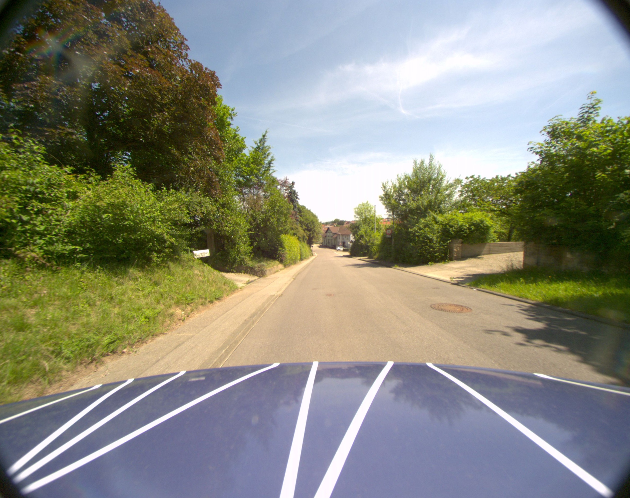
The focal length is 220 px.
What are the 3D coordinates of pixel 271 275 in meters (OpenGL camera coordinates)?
(-2.67, -1.45, -13.21)

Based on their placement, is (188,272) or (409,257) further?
(409,257)

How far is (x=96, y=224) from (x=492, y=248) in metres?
18.4

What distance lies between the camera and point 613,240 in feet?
20.0

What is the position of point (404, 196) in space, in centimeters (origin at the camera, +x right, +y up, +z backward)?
(686, 425, -1720)

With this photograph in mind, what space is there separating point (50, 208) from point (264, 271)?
8.18 m

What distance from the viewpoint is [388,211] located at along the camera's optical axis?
62.9 feet

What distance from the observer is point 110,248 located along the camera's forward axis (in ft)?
14.8

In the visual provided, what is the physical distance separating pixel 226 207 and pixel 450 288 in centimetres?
1035

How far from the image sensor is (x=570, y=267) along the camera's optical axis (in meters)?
7.27

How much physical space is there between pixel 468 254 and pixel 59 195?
17897 mm

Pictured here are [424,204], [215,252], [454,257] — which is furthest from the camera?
[424,204]

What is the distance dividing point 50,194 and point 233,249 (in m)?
7.47

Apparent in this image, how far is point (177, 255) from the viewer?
6.92 meters

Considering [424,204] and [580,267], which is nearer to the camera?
[580,267]

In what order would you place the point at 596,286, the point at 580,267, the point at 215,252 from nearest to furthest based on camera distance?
the point at 596,286, the point at 580,267, the point at 215,252

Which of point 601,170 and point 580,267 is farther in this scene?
point 580,267

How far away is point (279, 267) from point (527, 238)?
12909 millimetres

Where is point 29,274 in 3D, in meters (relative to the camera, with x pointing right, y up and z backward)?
(-4.43, -0.36, -3.42)

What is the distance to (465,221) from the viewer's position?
1370cm

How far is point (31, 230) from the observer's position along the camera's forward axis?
372 cm

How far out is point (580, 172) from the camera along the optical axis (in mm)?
6528

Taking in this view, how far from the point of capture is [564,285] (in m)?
6.14
